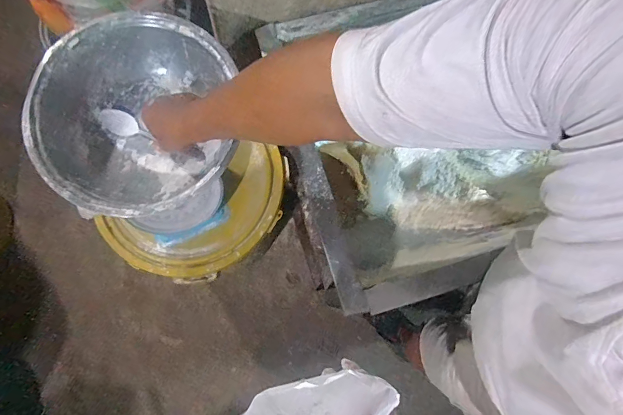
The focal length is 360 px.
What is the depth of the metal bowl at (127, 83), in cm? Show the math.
Opposite edges: (23, 142), (236, 143)
True span ≈ 32.2 cm
Span in pixels = √((236 - 23)² + (143 - 142)²) = 213 px
Distance from the camera = focal length · true span / span in pixels = 360 · 32.2 / 213 = 54.4 cm
